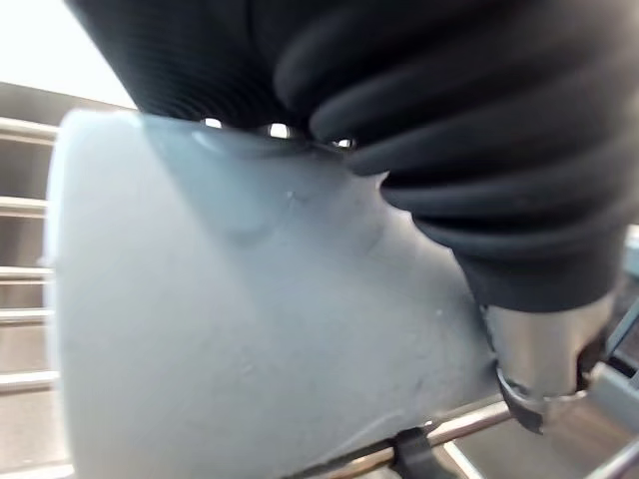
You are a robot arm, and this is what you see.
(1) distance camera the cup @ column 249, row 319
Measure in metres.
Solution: About 0.066 m
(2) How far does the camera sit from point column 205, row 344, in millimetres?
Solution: About 63 mm
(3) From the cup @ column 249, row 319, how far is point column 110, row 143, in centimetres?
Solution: About 4.5 cm
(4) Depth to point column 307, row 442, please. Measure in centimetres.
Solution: About 7.3 cm
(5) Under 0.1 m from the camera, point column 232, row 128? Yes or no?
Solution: Yes
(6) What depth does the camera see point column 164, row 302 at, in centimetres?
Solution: About 6.1 cm
